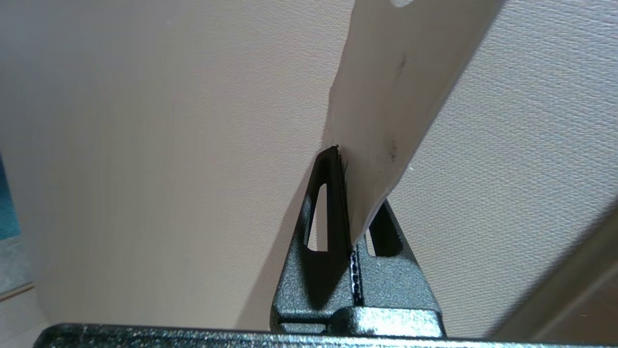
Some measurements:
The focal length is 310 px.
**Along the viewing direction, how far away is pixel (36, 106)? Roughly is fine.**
approximately 0.46 m

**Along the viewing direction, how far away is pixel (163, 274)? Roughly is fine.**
approximately 0.33 m

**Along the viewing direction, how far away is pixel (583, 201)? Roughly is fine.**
approximately 0.10 m

